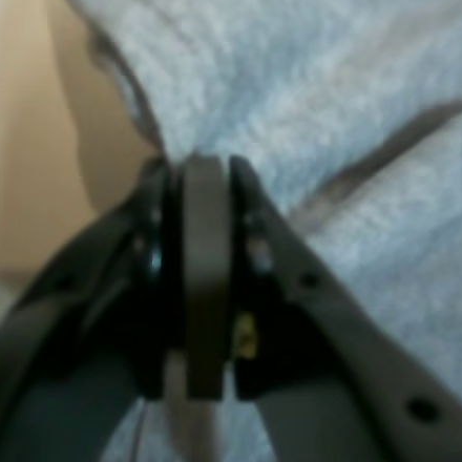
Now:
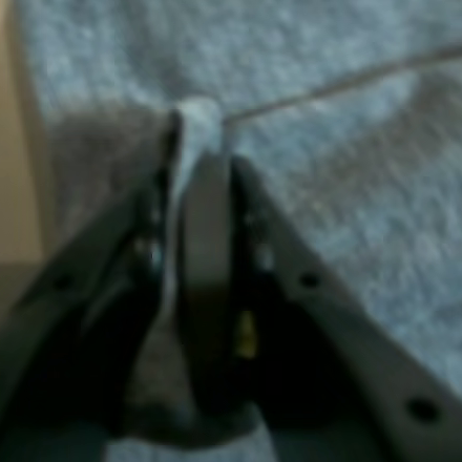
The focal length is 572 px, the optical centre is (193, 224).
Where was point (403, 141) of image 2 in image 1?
hidden
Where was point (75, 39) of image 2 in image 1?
hidden
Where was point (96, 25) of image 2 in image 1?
hidden
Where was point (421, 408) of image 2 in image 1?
on the gripper
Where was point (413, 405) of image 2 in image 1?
on the gripper
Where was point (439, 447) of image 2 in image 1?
on the gripper
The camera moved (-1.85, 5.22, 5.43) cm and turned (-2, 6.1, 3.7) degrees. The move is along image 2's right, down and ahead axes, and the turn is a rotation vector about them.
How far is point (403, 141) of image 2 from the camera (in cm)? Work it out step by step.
Same point in image 1: hidden, so can't triangulate
Depth: about 13.3 cm
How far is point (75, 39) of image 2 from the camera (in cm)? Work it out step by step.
Same point in image 1: hidden, so can't triangulate
Depth: about 13.4 cm
